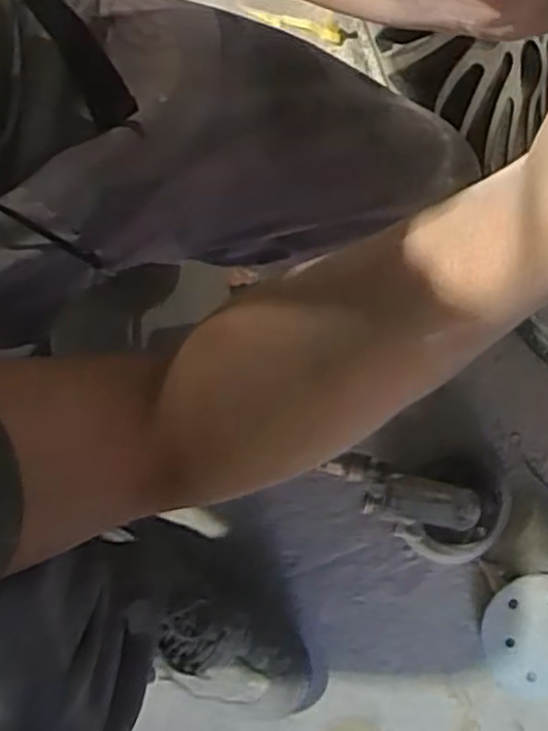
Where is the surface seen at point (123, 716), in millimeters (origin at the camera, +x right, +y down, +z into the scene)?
(-76, 185, 429)

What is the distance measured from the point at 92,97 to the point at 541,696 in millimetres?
631

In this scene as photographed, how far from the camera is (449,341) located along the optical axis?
227 mm

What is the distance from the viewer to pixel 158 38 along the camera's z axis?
50.0 cm

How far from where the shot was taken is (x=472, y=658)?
71.1 centimetres

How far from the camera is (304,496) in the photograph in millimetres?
752

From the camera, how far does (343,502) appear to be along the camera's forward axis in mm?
747

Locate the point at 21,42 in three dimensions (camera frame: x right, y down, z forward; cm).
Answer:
(-15.0, -20.0, 47.5)

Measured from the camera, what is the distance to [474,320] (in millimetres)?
213

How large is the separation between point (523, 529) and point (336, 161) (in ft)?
1.379

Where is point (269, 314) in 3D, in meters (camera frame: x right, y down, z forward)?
(0.000, -0.022, 0.306)

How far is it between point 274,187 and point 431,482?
1.029 feet

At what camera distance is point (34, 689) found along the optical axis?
1.027 feet

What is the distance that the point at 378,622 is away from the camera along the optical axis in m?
0.734

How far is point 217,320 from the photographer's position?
33.3cm

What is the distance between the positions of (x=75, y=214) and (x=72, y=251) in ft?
0.075
